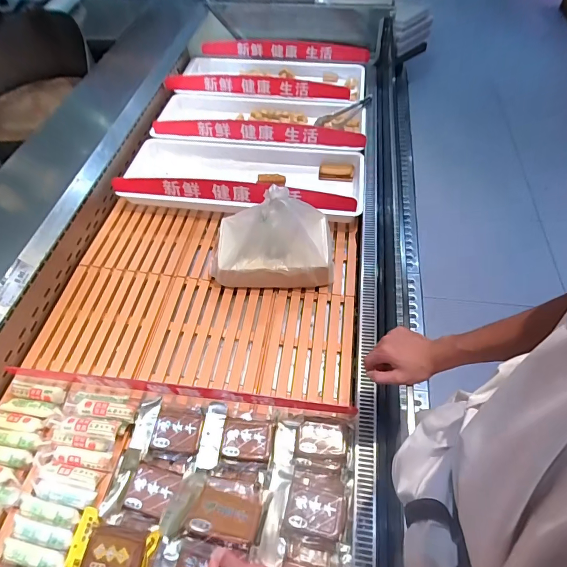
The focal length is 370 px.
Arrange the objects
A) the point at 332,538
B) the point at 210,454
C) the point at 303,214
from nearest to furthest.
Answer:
1. the point at 332,538
2. the point at 210,454
3. the point at 303,214

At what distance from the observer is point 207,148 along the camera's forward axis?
1311mm

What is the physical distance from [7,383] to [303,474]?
2.365 feet

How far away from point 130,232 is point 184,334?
17.53 inches

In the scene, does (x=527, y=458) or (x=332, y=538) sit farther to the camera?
(x=332, y=538)

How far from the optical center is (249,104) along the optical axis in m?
1.472

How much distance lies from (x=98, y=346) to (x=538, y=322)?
933 millimetres

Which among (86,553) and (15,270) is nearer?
(86,553)

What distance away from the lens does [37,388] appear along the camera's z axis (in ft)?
2.763

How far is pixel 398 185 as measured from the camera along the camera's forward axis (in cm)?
169.4

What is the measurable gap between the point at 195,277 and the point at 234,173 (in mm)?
466

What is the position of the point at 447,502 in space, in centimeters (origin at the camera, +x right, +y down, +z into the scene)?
(17.7, 23.5, 39.6)

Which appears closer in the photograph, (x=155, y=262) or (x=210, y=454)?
(x=210, y=454)

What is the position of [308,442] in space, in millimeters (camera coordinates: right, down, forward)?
(51, 317, 734)

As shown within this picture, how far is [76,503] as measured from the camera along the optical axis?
0.711m

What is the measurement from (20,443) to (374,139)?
4.993 ft

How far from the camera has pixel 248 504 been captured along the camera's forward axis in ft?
1.876

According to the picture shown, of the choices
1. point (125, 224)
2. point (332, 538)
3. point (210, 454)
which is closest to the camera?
point (332, 538)

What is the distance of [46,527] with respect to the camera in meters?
0.694

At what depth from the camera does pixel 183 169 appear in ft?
4.379

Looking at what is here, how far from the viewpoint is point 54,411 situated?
0.815m

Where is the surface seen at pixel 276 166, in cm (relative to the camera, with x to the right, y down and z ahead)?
(-2.4, -42.0, 132.1)

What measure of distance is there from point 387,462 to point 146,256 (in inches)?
33.13
